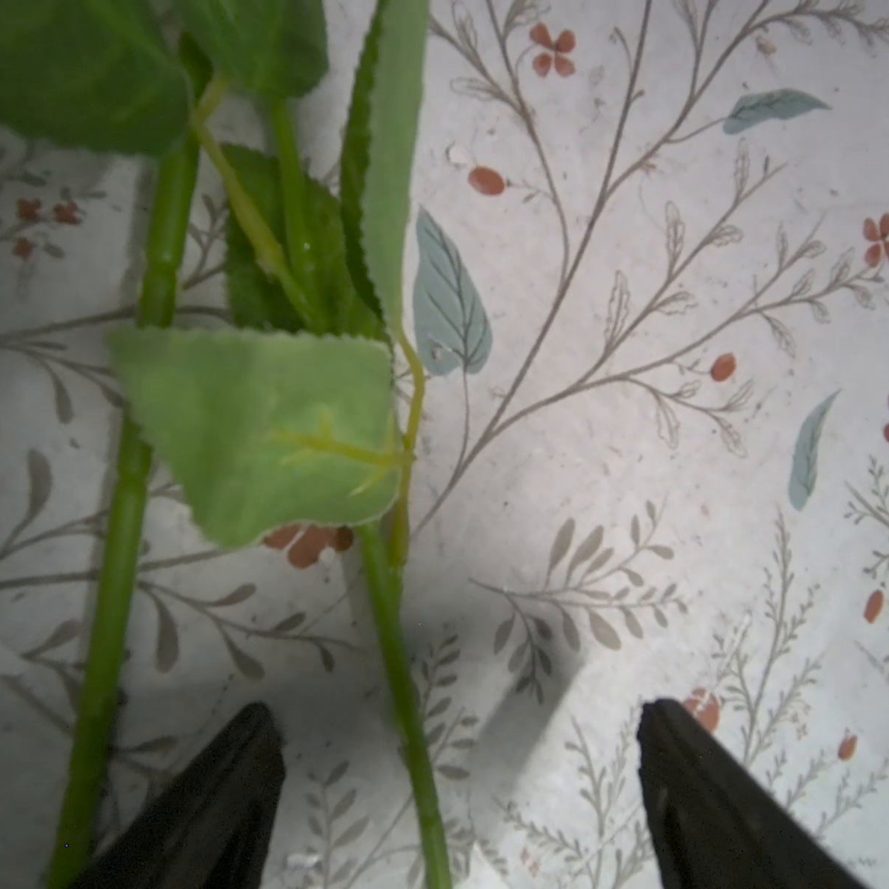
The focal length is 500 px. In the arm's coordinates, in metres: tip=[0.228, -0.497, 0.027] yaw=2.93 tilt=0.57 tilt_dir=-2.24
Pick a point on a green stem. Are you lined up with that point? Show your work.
Green stem: pixel (404, 694)
Where the gripper would land: (440, 698)
Error right in the image ≈ -0.008 m
Error up in the image ≈ 0.001 m
Image right, in the arm's axes = (cos(yaw), sin(yaw)) = (cos(2.93), sin(2.93)) = (-0.978, 0.210)
Image up, in the arm's axes = (-sin(yaw), cos(yaw)) = (-0.210, -0.978)
Move = error right × image right + error up × image up = -0.008 × (-0.978, 0.210) + 0.001 × (-0.210, -0.978) = (0.008, -0.003) m
New position = tip + move = (0.228, -0.497) + (0.008, -0.003) = (0.236, -0.500) m
Length of the move = √(0.008² + (-0.003)²) = 0.009 m
Lined up (within 0.02 m)? 0.009 < 0.02, so yes
